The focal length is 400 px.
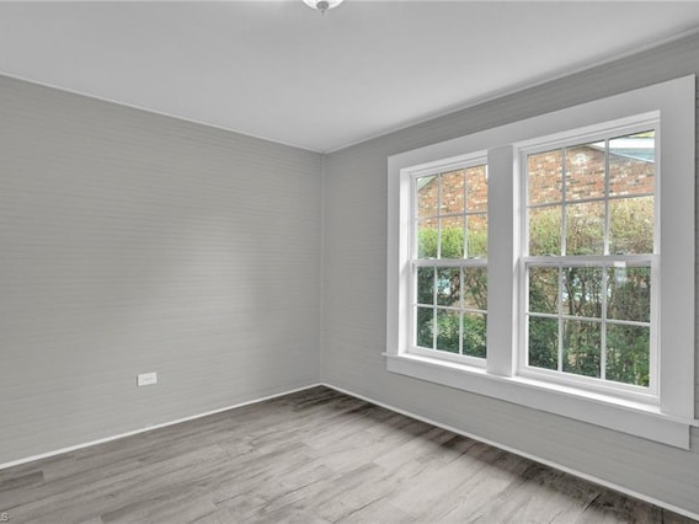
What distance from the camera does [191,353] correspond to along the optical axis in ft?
11.5

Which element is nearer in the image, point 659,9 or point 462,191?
point 659,9

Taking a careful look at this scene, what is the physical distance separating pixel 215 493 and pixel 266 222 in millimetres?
2438

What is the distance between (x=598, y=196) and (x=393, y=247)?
169 centimetres

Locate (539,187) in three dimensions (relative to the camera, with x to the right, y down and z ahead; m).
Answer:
(1.37, -0.54, 2.89)

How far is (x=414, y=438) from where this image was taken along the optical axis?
3.10 meters

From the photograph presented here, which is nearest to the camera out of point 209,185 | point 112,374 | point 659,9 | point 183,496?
point 659,9

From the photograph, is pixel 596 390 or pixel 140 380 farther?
pixel 140 380

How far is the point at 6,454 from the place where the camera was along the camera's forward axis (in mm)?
2656

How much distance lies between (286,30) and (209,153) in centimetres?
174

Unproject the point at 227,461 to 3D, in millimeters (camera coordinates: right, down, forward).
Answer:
(-840, 1371, 2740)

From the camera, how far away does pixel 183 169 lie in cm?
348

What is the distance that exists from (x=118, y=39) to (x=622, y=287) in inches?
132

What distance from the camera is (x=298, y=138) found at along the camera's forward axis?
401 centimetres

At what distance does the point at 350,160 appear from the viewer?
4223 mm

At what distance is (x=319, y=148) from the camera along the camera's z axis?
435cm

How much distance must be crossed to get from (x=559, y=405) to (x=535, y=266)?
952 mm

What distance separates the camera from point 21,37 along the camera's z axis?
225cm

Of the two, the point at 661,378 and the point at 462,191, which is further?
the point at 462,191

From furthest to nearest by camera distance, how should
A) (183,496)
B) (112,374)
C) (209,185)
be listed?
(209,185)
(112,374)
(183,496)

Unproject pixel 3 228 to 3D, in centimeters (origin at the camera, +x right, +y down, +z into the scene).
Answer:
(-231, -23, 266)

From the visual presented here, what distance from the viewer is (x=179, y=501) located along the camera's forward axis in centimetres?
230

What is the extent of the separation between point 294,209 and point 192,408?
7.06 feet
